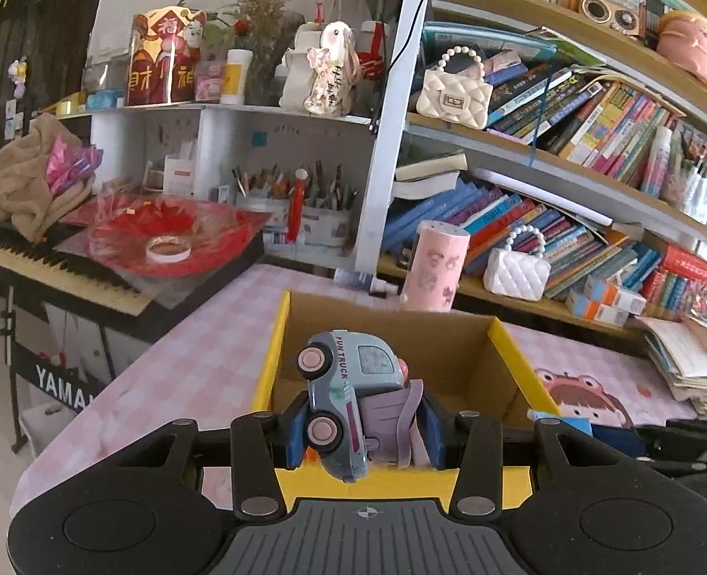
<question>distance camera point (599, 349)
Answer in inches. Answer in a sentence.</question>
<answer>The depth of point (599, 349) is 25.1 inches.</answer>
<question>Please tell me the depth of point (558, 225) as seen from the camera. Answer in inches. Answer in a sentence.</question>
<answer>From the viewpoint of this photo, point (558, 225) is 26.7 inches away.</answer>
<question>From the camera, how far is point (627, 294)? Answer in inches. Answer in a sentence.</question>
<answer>The depth of point (627, 294) is 25.1 inches.</answer>
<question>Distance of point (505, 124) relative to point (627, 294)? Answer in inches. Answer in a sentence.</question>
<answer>The actual distance between point (627, 294) and point (505, 124) is close to 17.5 inches.</answer>
